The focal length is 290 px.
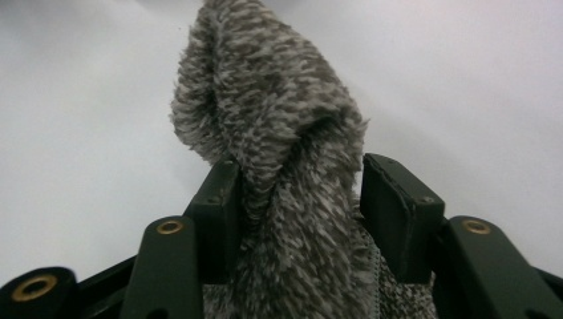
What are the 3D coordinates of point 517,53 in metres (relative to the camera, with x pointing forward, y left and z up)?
(0.169, -0.139, 0.062)

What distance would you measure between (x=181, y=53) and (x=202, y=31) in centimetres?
12.5

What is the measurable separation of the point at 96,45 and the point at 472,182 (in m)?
0.278

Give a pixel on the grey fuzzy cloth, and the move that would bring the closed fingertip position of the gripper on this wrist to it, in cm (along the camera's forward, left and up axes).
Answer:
(279, 165), offset (-2.6, 0.9, 0.5)

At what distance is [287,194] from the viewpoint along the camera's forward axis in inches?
3.34

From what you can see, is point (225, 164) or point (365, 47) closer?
point (225, 164)

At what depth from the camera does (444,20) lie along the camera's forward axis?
0.188 m

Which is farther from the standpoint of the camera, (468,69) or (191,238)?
(468,69)

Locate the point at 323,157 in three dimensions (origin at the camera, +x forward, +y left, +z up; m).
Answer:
(0.083, -0.012, 0.000)

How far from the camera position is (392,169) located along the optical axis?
0.086 meters

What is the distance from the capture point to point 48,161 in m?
0.187

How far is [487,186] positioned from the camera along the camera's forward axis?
13.9 centimetres

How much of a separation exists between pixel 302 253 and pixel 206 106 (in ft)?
0.218

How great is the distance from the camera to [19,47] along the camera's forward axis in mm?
245

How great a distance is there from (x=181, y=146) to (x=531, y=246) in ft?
0.601

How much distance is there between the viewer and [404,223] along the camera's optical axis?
71 millimetres

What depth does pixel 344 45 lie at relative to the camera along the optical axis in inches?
7.51
